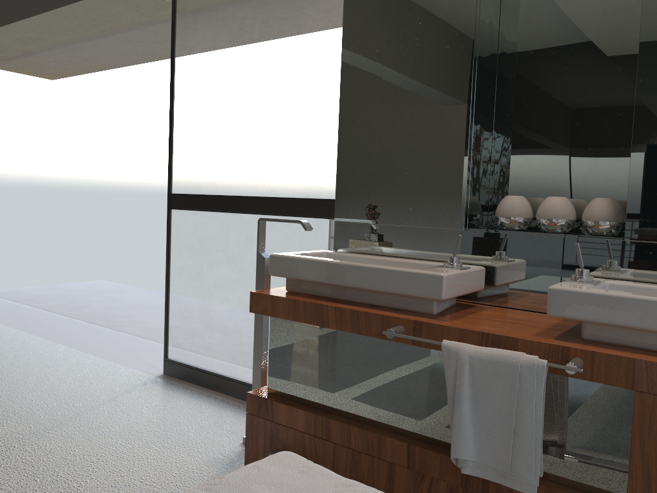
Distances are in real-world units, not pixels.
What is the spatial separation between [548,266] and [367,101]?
39.6 inches

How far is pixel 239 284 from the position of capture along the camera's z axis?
5.49 meters

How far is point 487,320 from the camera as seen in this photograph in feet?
5.99

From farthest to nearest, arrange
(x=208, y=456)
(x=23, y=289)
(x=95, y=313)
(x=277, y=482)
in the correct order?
(x=23, y=289)
(x=95, y=313)
(x=208, y=456)
(x=277, y=482)

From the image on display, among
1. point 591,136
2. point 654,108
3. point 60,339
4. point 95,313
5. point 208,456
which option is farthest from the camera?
point 95,313

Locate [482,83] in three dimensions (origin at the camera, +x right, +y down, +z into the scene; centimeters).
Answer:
(59, -61, 220)

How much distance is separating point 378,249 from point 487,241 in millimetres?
476

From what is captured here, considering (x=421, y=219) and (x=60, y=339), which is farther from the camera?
(x=60, y=339)

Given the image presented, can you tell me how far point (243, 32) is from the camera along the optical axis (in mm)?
8900

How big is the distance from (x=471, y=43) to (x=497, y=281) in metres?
0.89

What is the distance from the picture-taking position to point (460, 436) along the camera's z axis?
158cm

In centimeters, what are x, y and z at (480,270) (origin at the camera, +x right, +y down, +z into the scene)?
(54, 11, 203)

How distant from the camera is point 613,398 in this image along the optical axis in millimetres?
1502

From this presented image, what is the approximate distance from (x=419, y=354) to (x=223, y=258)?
4037 millimetres

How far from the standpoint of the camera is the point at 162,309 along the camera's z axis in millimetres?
5363

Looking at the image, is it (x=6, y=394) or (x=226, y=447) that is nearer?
(x=226, y=447)

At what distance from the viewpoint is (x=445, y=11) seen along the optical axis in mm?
2179

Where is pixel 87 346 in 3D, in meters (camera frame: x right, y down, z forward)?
(-1.68, 0.74, 3.97)

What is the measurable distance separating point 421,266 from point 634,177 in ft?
2.53

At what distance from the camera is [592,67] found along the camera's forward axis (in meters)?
2.09

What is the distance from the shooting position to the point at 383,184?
2.36 meters

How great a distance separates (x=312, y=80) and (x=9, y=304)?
3.51 m

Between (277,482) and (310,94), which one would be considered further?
(310,94)
